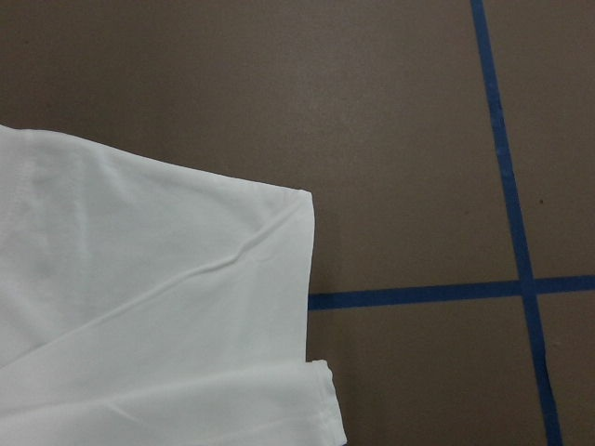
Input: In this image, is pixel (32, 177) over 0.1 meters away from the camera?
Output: Yes.
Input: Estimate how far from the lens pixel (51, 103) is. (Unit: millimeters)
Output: ~281 millimeters.
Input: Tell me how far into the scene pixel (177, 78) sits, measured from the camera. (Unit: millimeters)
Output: ~292 millimeters.
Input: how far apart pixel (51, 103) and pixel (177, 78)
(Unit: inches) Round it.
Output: ~3 inches.
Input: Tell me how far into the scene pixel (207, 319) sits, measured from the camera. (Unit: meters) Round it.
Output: ~0.25 meters.
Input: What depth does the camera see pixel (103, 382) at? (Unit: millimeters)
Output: ~245 millimeters.
